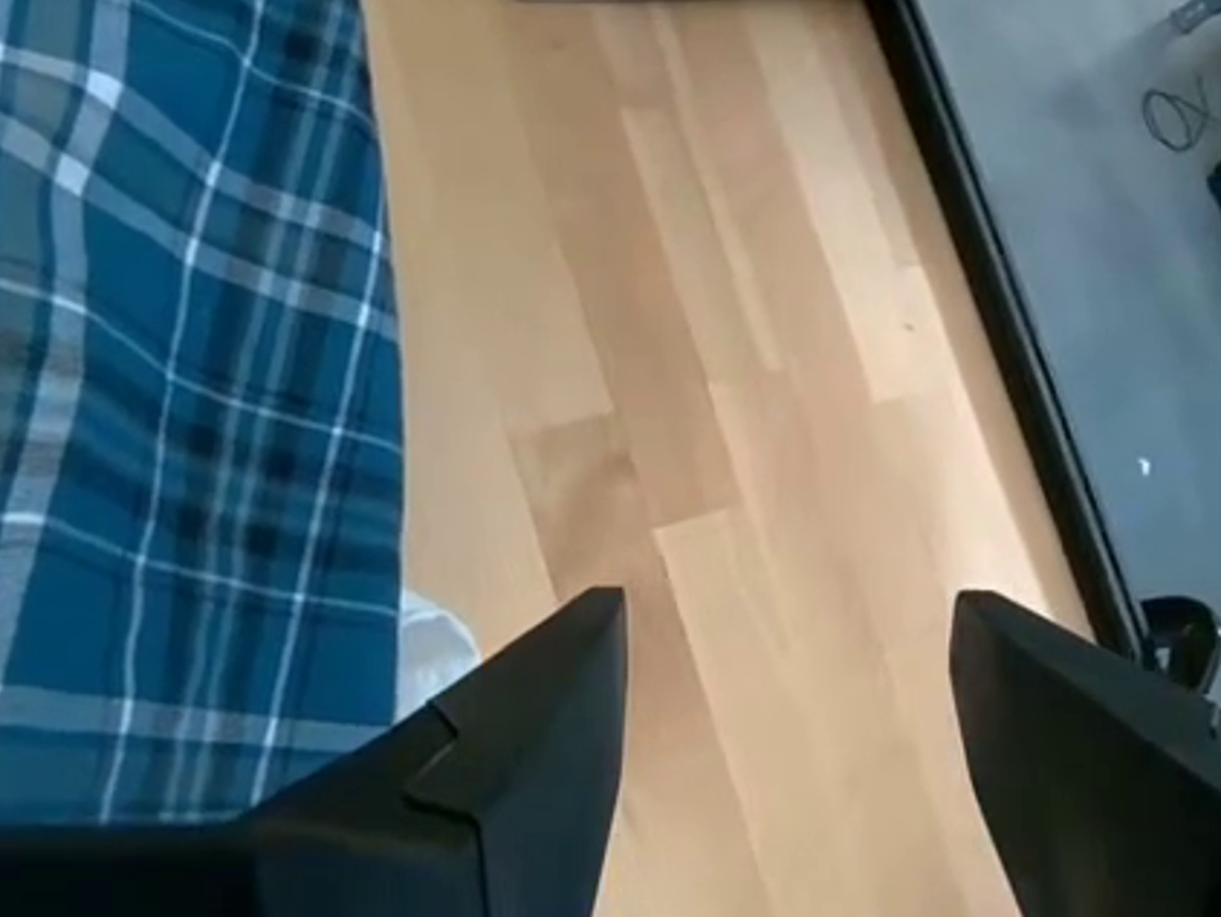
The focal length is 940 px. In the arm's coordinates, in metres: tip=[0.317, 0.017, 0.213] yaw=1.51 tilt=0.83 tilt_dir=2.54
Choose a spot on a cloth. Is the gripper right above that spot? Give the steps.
Cloth: pixel (99, 478)
Spot straight below the gripper: (393, 730)
Offset right in the image ≈ -0.082 m
Offset up in the image ≈ 0.035 m
Image right, in the arm's axes = (cos(yaw), sin(yaw)) = (cos(1.51), sin(1.51)) = (0.061, 0.998)
Image up, in the arm's axes = (-sin(yaw), cos(yaw)) = (-0.998, 0.061)
Move = offset right × image right + offset up × image up = -0.082 × (0.061, 0.998) + 0.035 × (-0.998, 0.061) = (-0.040, -0.080) m
Target = tip + move = (0.317, 0.017) + (-0.040, -0.080) = (0.277, -0.063) m
Distance to move = √((-0.040)² + (-0.080)²) = 0.089 m
Lined up (within 0.02 m)? 0.089 ≥ 0.02, so no
